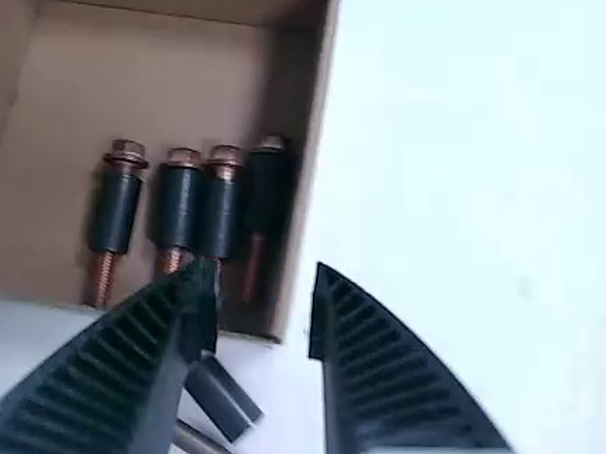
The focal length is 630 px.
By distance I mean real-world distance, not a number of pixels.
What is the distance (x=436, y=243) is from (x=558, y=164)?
6.6 cm

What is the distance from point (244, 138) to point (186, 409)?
4.79 inches

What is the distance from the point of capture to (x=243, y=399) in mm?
258

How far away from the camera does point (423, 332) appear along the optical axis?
0.278 meters

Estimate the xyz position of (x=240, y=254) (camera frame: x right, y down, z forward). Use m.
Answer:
(-0.027, 0.012, 0.276)

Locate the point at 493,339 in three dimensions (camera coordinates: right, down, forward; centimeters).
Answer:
(8.0, 4.7, 27.8)

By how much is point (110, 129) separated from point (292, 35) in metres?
0.098

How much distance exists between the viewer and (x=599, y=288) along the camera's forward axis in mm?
283

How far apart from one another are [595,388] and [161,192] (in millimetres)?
199

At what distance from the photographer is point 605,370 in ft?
0.908

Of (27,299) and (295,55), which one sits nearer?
(27,299)

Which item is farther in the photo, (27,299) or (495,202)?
(495,202)

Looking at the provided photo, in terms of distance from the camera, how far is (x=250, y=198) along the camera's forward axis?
27.2cm

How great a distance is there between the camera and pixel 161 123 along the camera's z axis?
29.3cm

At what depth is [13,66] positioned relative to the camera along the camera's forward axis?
289 mm

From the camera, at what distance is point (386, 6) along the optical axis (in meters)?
0.307

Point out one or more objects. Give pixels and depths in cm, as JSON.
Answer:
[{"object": "loose black sleeve", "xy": [223, 395], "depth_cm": 25.7}]
